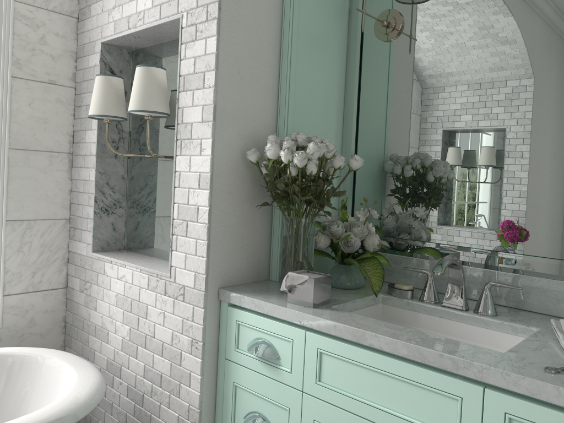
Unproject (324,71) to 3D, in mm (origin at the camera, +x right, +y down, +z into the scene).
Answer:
(202, -566, 2308)

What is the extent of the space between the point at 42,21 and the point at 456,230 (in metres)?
2.31

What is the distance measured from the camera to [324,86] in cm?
231

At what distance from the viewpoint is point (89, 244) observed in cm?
258

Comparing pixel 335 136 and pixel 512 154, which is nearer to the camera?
pixel 512 154

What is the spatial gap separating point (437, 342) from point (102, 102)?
1792 mm

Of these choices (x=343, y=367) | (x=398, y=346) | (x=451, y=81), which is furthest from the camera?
(x=451, y=81)

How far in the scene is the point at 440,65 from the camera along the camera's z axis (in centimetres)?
211

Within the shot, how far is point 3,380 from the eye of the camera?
2.15 metres

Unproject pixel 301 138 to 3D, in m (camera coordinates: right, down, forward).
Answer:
(0.08, -0.21, 1.91)

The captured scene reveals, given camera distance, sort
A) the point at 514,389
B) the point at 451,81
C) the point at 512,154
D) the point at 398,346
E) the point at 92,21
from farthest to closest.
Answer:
1. the point at 92,21
2. the point at 451,81
3. the point at 512,154
4. the point at 398,346
5. the point at 514,389

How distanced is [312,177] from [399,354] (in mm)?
690

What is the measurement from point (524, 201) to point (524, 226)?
9 cm

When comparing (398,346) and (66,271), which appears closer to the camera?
(398,346)

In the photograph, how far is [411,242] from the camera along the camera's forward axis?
7.14 feet

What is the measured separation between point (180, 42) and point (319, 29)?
2.13ft

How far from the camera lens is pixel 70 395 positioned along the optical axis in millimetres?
1793

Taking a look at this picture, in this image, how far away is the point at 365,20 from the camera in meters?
2.38

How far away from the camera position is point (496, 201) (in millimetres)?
1945

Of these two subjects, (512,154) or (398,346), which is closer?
(398,346)

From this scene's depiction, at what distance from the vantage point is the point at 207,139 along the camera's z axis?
192 centimetres

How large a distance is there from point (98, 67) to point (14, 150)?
604mm

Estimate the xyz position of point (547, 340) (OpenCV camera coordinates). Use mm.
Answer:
(810, 457, 1491)
